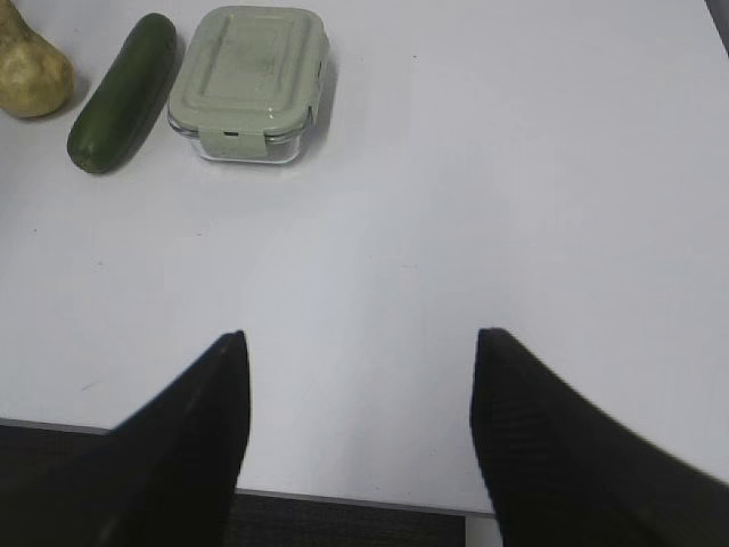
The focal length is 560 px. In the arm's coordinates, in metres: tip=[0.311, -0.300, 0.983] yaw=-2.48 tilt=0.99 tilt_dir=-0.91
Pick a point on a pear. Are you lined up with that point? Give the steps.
Pear: at (29, 68)
Where the gripper would land, going straight down: (351, 513)
Gap right in the picture ~ -0.244 m
Gap up in the picture ~ 0.309 m
Picture right, in the arm's axes = (cos(yaw), sin(yaw)) = (cos(-2.48), sin(-2.48)) = (-0.789, -0.614)
Picture up, in the arm's axes = (-sin(yaw), cos(yaw)) = (0.614, -0.789)
Move = gap right * picture right + gap up * picture up = -0.244 * (-0.789, -0.614) + 0.309 * (0.614, -0.789) = (0.382, -0.094) m
Target = tip + move = (0.311, -0.300) + (0.382, -0.094) = (0.693, -0.394) m
Length of the move = sqrt(0.382**2 + (-0.094)**2) = 0.393 m
Lined up (within 0.02 m)? 0.393 >= 0.02, so no
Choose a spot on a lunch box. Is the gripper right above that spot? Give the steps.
Lunch box: at (252, 83)
Where the gripper would land, going straight down: (351, 513)
Gap right in the picture ~ -0.070 m
Gap up in the picture ~ 0.270 m
Picture right, in the arm's axes = (cos(yaw), sin(yaw)) = (cos(-2.48), sin(-2.48)) = (-0.789, -0.614)
Picture up, in the arm's axes = (-sin(yaw), cos(yaw)) = (0.614, -0.789)
Move = gap right * picture right + gap up * picture up = -0.070 * (-0.789, -0.614) + 0.270 * (0.614, -0.789) = (0.221, -0.170) m
Target = tip + move = (0.311, -0.300) + (0.221, -0.170) = (0.532, -0.470) m
Length of the move = sqrt(0.221**2 + (-0.170)**2) = 0.279 m
Lined up (within 0.02 m)? 0.279 >= 0.02, so no
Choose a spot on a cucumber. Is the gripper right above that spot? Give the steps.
Cucumber: at (123, 92)
Where the gripper would land, going straight down: (351, 513)
Gap right in the picture ~ -0.171 m
Gap up in the picture ~ 0.289 m
Picture right, in the arm's axes = (cos(yaw), sin(yaw)) = (cos(-2.48), sin(-2.48)) = (-0.789, -0.614)
Picture up, in the arm's axes = (-sin(yaw), cos(yaw)) = (0.614, -0.789)
Move = gap right * picture right + gap up * picture up = -0.171 * (-0.789, -0.614) + 0.289 * (0.614, -0.789) = (0.312, -0.123) m
Target = tip + move = (0.311, -0.300) + (0.312, -0.123) = (0.623, -0.423) m
Length of the move = sqrt(0.312**2 + (-0.123)**2) = 0.335 m
Lined up (within 0.02 m)? 0.335 >= 0.02, so no
